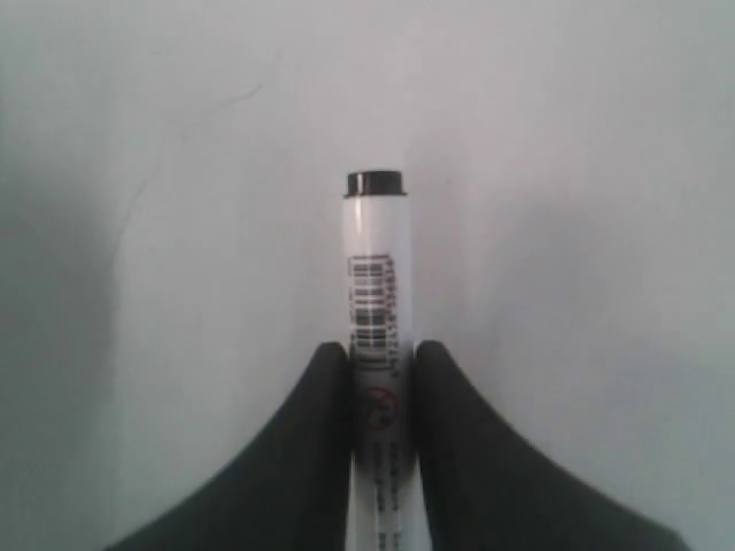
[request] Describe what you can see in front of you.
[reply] A slim white cylinder that looks like a marker, with a black end, a printed barcode and a small red symbol, is between two dark gripper fingers. Behind it is a plain pale grey surface with soft shadows and a faint curved line. The picture is somewhat blurry, especially toward the bottom.
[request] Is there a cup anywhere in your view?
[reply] No, there isn't.
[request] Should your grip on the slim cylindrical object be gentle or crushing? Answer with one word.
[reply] Gentle
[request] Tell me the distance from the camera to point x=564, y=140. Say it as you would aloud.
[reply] Thirteen centimetres.
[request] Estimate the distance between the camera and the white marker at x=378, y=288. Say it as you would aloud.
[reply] Eleven centimetres.
